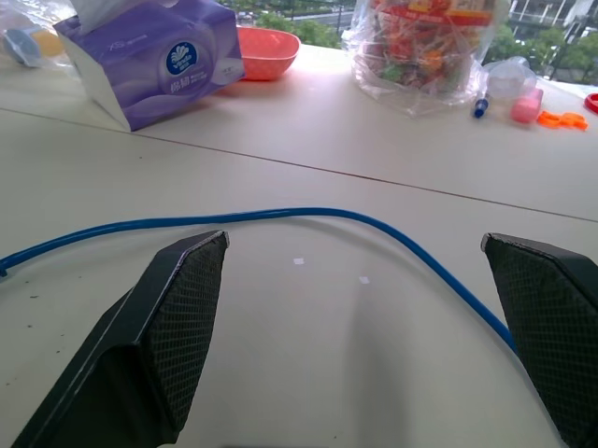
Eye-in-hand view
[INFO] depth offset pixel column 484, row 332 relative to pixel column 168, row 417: 9.4 cm
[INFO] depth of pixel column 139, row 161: 25.7 cm
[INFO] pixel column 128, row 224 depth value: 19.2 cm
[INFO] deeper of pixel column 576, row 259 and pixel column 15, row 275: pixel column 15, row 275
